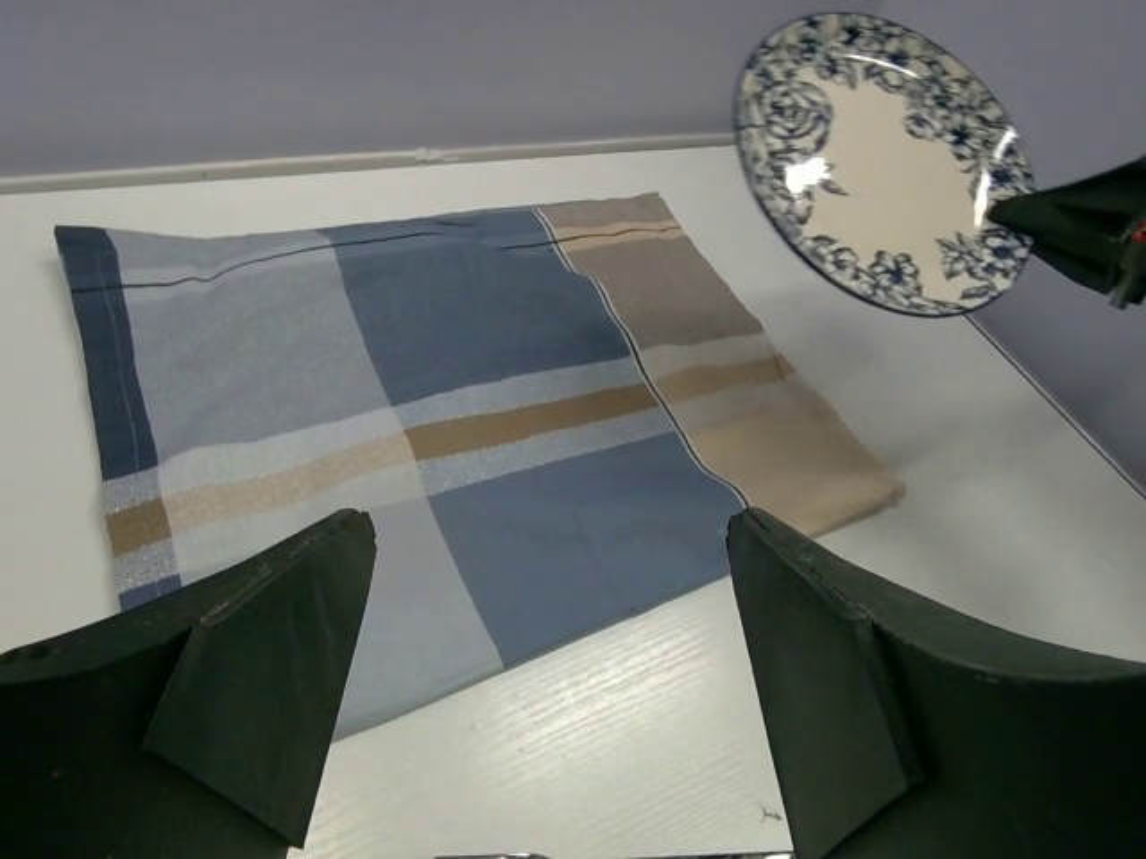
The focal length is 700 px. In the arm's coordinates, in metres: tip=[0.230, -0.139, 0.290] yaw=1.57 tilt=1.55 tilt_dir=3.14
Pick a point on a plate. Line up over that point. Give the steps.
Plate: pixel (878, 147)
Where the gripper would land: (440, 793)
Offset right in the picture ≈ 0.215 m
Offset up in the picture ≈ 0.336 m
Picture right, in the arm's axes = (cos(yaw), sin(yaw)) = (cos(1.57), sin(1.57)) = (0.001, 1.000)
Picture up, in the arm's axes = (-sin(yaw), cos(yaw)) = (-1.000, 0.001)
Move = offset right × picture right + offset up × picture up = 0.215 × (0.001, 1.000) + 0.336 × (-1.000, 0.001) = (-0.336, 0.215) m
New position = tip + move = (0.230, -0.139) + (-0.336, 0.215) = (-0.106, 0.076) m
Distance to move = √((-0.336)² + 0.215²) = 0.399 m
Lined up before moving (within 0.02 m)? 0.399 ≥ 0.02, so no
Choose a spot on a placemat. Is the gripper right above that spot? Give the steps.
Placemat: pixel (539, 389)
Where the gripper would land: (440, 793)
Offset right in the picture ≈ 0.042 m
Offset up in the picture ≈ 0.285 m
Picture right, in the arm's axes = (cos(yaw), sin(yaw)) = (cos(1.57), sin(1.57)) = (0.001, 1.000)
Picture up, in the arm's axes = (-sin(yaw), cos(yaw)) = (-1.000, 0.001)
Move = offset right × picture right + offset up × picture up = 0.042 × (0.001, 1.000) + 0.285 × (-1.000, 0.001) = (-0.285, 0.042) m
New position = tip + move = (0.230, -0.139) + (-0.285, 0.042) = (-0.055, -0.097) m
Distance to move = √((-0.285)² + 0.042²) = 0.288 m
Lined up (within 0.02 m)? 0.288 ≥ 0.02, so no
